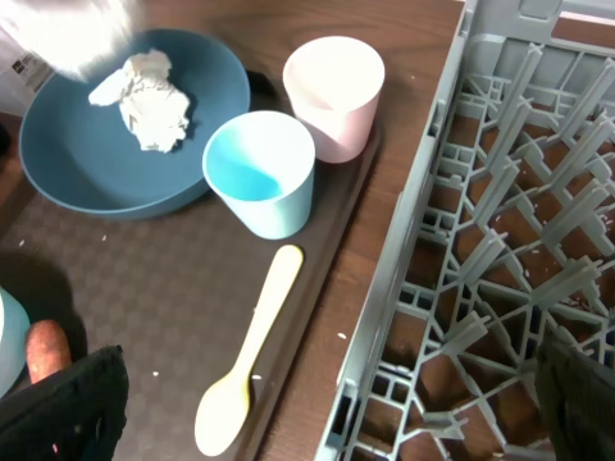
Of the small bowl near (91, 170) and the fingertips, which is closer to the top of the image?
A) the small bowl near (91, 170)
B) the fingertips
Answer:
A
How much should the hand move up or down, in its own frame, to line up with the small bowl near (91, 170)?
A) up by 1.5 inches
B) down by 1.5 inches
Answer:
B
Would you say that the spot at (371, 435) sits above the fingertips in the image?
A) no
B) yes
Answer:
A
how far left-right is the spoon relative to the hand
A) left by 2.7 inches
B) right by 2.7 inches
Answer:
A
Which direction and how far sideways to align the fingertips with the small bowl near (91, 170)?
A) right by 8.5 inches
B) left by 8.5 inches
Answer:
B
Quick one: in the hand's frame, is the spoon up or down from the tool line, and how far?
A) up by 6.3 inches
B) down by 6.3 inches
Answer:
B
